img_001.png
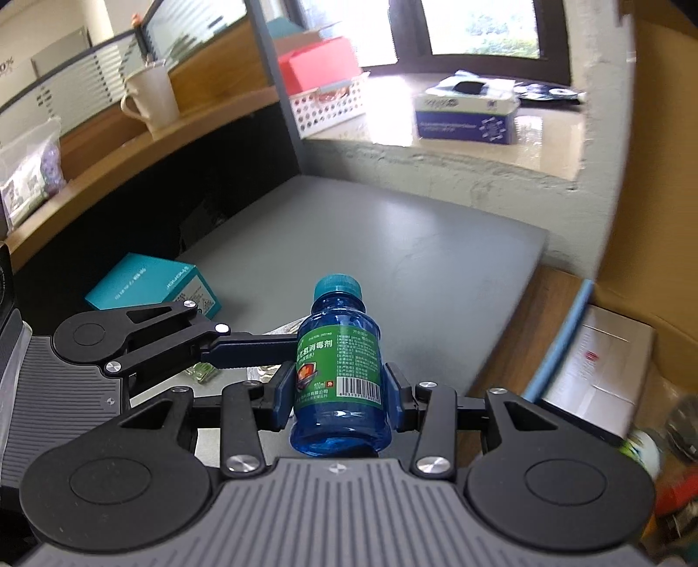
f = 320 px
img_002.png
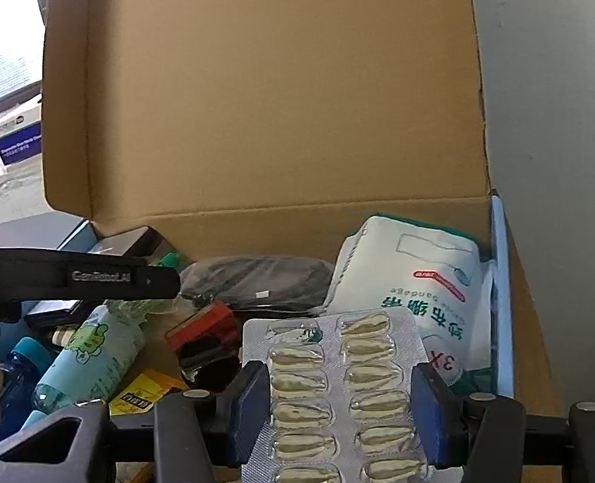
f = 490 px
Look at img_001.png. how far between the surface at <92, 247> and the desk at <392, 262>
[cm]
Roughly 48.2 centimetres.
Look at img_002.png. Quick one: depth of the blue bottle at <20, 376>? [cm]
Roughly 26.8 centimetres from the viewpoint.
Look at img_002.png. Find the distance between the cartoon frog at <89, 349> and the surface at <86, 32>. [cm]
About 27.1 centimetres apart.
